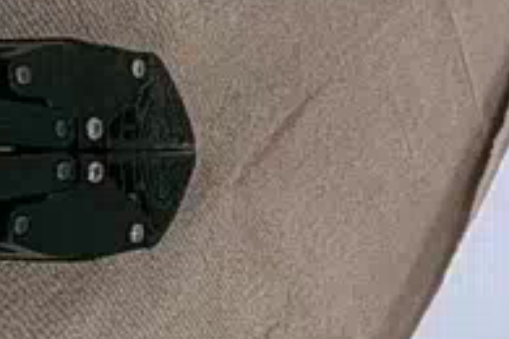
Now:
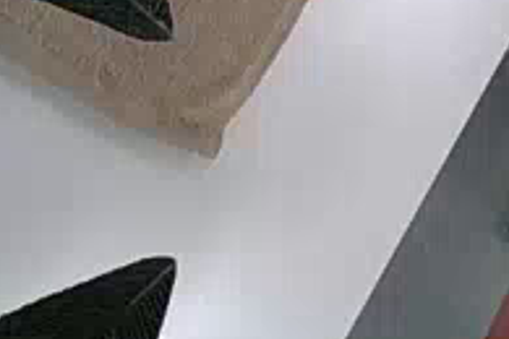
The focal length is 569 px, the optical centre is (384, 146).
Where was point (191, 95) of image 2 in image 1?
out of view
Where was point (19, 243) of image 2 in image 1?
out of view
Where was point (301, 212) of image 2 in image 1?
out of view
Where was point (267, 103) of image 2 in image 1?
out of view
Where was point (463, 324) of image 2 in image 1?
out of view
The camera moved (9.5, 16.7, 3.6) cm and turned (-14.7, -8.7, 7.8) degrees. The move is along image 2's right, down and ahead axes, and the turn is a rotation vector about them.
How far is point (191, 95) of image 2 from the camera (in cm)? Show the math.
Match in image 1: out of view, so can't triangulate
Depth by eye ≈ 28.2 cm
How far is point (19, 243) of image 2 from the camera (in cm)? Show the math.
Match in image 1: out of view, so can't triangulate
Depth by eye ≈ 24.2 cm
